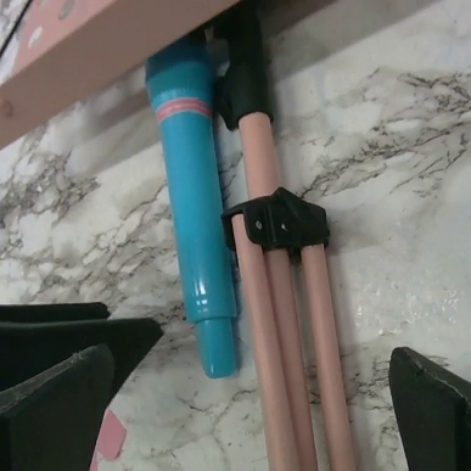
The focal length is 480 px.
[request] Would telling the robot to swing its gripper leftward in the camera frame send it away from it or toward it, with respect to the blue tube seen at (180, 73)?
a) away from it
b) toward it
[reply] b) toward it
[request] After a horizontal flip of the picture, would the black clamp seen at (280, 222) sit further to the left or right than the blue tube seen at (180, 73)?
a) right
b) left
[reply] b) left
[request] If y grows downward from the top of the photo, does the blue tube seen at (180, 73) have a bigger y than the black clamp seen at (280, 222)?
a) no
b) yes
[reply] a) no
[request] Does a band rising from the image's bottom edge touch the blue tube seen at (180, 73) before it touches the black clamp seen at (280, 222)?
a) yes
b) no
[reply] b) no
